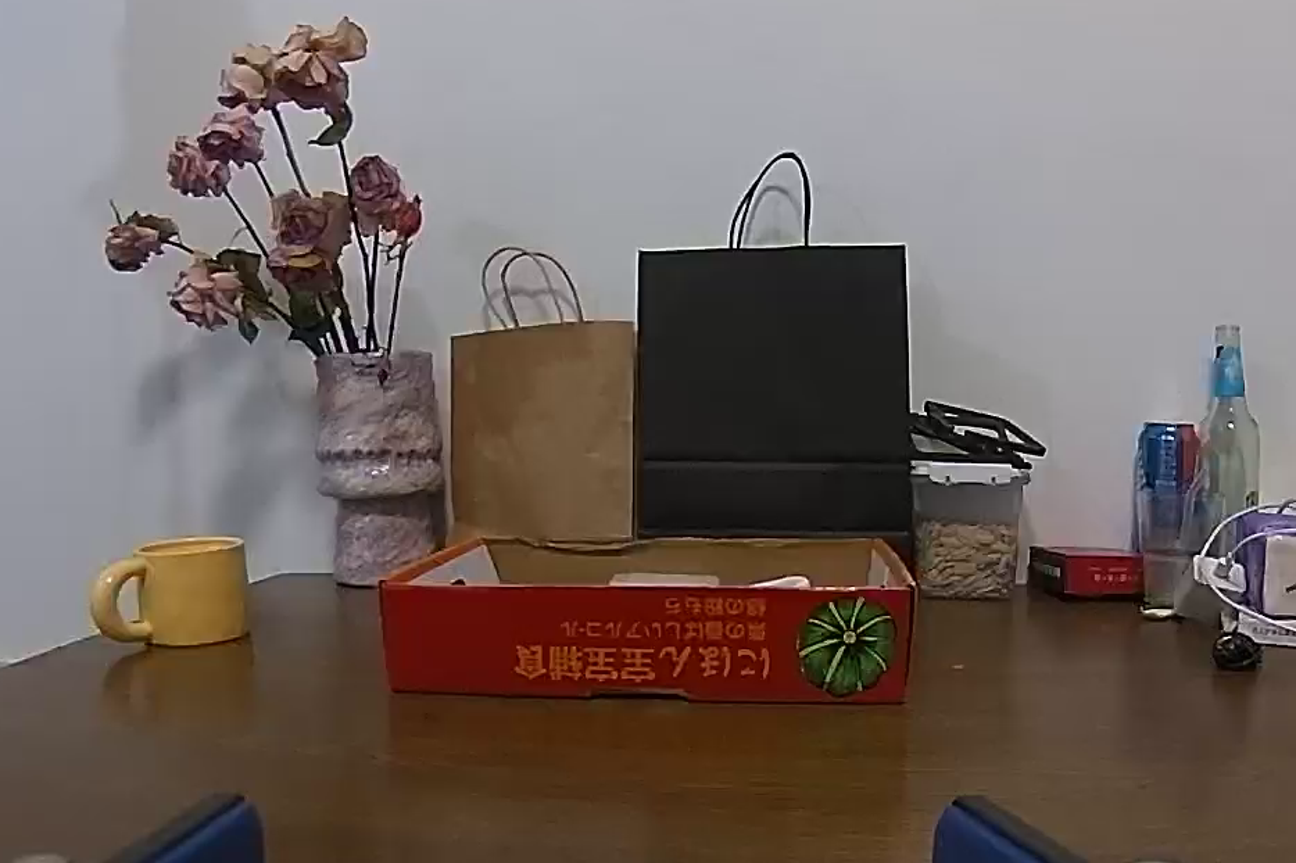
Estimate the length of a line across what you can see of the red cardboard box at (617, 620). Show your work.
Physical size ≈ 32.5 cm
Edge pixels: (382, 620), (912, 620)
Size in the image = 912 - 382 = 530 px
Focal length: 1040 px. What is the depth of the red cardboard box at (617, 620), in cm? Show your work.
Distance = focal length * physical size / size in the image = 1040 * 32.5 / 530 = 63.8 cm
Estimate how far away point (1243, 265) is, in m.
0.894
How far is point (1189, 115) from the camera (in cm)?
88.3
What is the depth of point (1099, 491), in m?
0.972
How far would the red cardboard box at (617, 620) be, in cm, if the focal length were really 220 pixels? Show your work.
Distance = focal length * physical size / size in the image = 220 * 32.5 / 530 = 13.5 cm
